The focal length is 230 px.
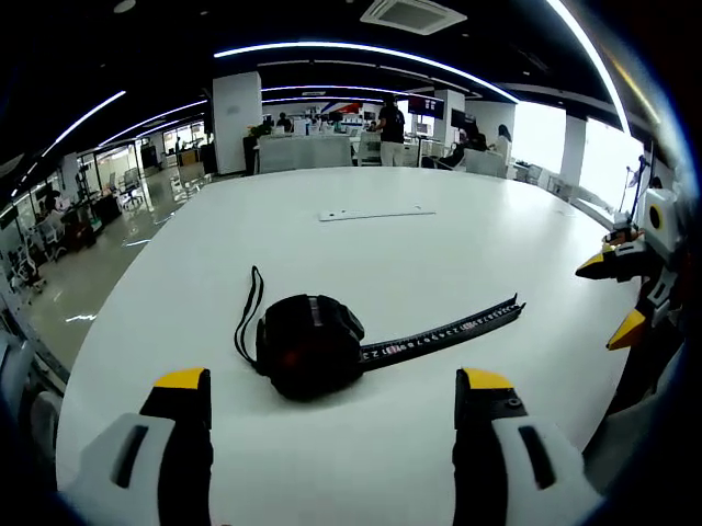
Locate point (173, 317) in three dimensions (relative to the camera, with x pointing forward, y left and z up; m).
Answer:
(0.248, 0.233, -0.069)

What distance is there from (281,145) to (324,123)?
481.1cm

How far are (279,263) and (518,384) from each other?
0.369 metres

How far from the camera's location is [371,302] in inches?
11.28

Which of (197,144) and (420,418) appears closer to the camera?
(420,418)

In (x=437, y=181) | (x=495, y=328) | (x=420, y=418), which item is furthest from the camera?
(x=437, y=181)

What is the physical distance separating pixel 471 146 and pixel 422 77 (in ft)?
11.213

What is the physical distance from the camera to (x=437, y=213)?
1.815 feet

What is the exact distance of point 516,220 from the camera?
0.571 m

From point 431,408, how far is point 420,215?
0.459m

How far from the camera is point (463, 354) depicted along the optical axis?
216mm

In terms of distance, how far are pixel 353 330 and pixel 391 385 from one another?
0.248 feet

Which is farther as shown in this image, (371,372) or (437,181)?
(437,181)

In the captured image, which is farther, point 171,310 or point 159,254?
point 159,254

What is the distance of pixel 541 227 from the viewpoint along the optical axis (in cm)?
55.4

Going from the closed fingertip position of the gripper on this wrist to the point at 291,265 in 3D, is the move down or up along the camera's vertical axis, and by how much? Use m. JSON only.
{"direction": "up", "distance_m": 0.060}

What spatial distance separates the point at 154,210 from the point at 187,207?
349.1 centimetres

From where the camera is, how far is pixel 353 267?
1.143 feet

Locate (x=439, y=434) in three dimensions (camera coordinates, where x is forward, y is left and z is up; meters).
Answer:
(0.147, -0.081, -0.144)

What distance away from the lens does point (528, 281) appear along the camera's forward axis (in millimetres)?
320

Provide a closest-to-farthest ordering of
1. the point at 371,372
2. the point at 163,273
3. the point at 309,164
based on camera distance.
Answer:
the point at 371,372
the point at 163,273
the point at 309,164

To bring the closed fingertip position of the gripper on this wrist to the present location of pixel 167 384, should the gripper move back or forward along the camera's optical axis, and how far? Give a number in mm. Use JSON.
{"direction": "back", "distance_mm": 49}

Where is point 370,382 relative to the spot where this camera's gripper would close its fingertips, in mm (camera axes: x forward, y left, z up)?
(81, -21, -50)

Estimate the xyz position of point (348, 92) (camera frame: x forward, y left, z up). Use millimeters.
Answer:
(5119, -108, 4846)

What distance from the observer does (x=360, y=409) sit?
17.4cm

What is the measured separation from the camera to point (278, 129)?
4556 mm

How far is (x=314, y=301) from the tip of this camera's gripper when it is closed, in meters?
0.068
